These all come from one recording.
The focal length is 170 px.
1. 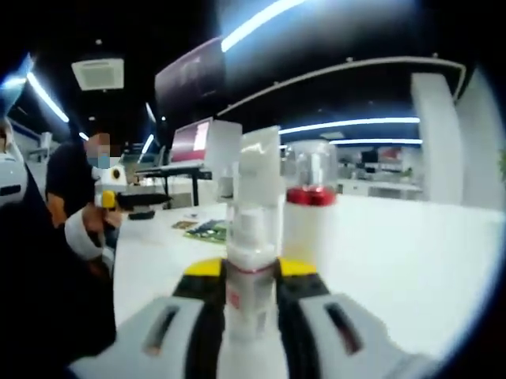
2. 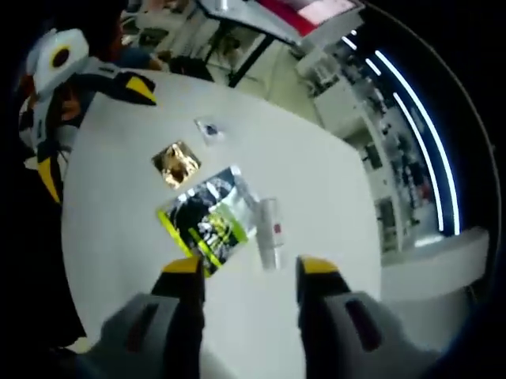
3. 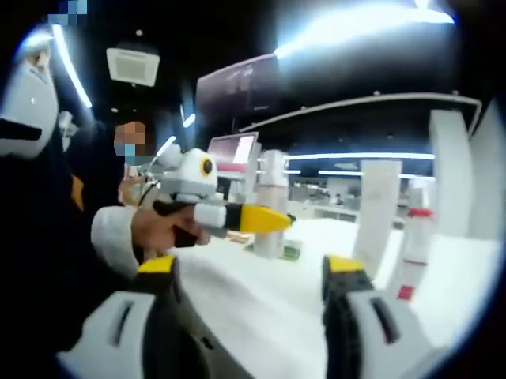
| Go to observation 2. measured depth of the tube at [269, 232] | 0.26 metres |
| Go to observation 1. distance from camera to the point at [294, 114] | 4.30 metres |
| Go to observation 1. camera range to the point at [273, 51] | 1.91 metres |
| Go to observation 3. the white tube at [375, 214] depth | 0.16 metres |
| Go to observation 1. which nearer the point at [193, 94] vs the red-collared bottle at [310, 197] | the red-collared bottle at [310, 197] |
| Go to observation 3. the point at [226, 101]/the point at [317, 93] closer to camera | the point at [226, 101] |
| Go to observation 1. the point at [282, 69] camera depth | 2.38 metres |
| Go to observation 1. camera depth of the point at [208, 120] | 0.80 metres |
